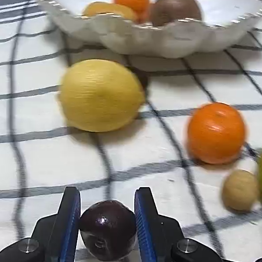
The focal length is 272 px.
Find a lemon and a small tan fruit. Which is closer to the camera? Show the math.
Lemon: at (100, 95), depth ≈ 18.1 cm
Small tan fruit: at (241, 190), depth ≈ 15.4 cm
Comparison: 15.4 < 18.1
Answer: small tan fruit
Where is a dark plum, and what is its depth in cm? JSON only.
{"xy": [108, 230], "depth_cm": 10.8}
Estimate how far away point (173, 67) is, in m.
0.269
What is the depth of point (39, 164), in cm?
19.6
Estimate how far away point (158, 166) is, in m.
0.193
